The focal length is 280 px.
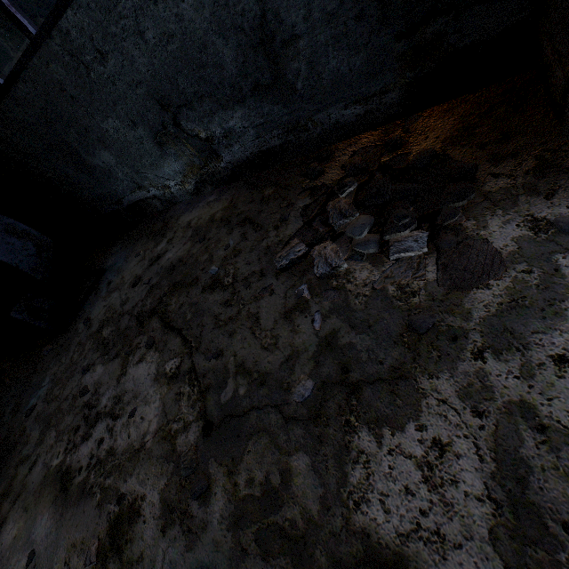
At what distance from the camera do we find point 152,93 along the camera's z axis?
3.79 m

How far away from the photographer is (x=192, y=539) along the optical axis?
1924mm

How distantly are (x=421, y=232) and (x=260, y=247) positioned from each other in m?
1.76

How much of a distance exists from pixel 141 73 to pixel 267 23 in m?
1.77

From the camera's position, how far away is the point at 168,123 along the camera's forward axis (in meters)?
4.10

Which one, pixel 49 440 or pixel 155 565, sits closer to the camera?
pixel 155 565

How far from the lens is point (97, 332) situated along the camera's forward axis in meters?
4.29

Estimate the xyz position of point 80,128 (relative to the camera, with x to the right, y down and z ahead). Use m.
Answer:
(-3.26, -2.49, 4.55)

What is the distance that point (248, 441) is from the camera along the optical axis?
82.9 inches

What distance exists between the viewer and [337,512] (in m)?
1.60

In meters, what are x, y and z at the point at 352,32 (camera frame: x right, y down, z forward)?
(0.67, -2.47, 2.79)

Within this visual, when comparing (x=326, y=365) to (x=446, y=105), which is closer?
(x=326, y=365)

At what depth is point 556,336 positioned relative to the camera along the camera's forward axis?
5.06 ft

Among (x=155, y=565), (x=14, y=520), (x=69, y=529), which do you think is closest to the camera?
(x=155, y=565)

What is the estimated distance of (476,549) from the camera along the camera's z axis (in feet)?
4.18

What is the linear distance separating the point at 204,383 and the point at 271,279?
1.19 meters

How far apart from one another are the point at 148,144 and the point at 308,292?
12.6ft

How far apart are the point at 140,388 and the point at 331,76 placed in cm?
401

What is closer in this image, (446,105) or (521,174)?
(521,174)

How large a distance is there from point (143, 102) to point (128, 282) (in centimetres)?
267

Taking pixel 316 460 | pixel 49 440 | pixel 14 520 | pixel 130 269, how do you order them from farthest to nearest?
pixel 130 269 > pixel 49 440 > pixel 14 520 > pixel 316 460

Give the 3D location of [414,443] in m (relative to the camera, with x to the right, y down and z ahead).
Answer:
(0.73, 0.89, 1.60)

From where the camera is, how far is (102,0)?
304cm
